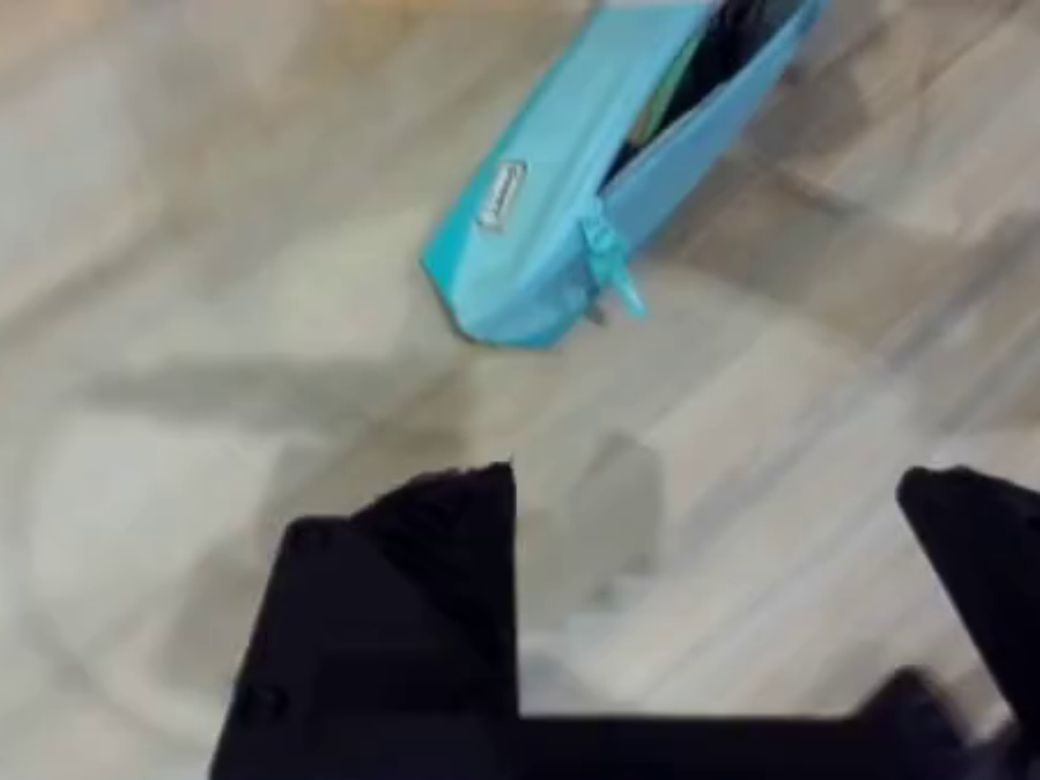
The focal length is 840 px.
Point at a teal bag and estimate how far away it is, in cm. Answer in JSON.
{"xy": [575, 195], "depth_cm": 32.8}
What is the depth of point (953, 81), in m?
0.479
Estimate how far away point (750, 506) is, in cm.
44.6
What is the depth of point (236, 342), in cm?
38.9
